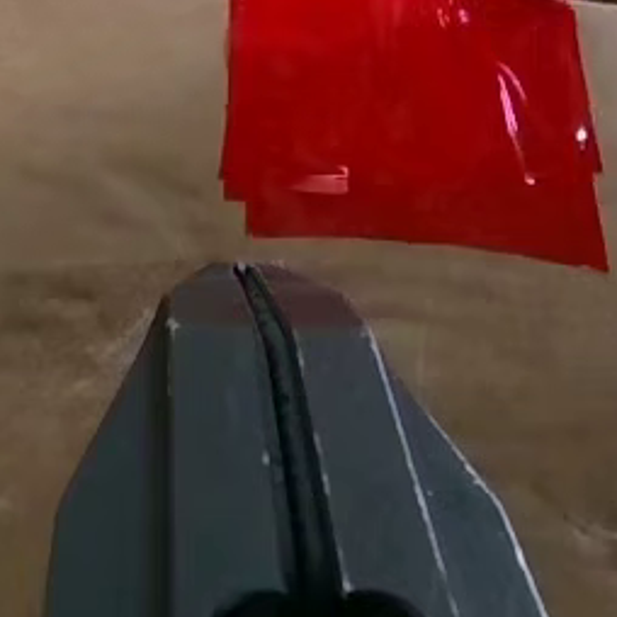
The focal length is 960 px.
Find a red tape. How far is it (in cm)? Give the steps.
Position in the image: (409, 86)
Edge pixels: (229, 69), (589, 104)
Apparent size = √((589 - 229)² + (104 - 69)²) = 362 px
Actual size ≈ 4.8 cm
Depth = focal length × actual size / apparent size = 960 × 4.8 / 362 = 12.7 cm
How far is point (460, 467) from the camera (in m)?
0.067
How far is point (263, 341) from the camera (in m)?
0.082
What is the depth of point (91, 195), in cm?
10.8
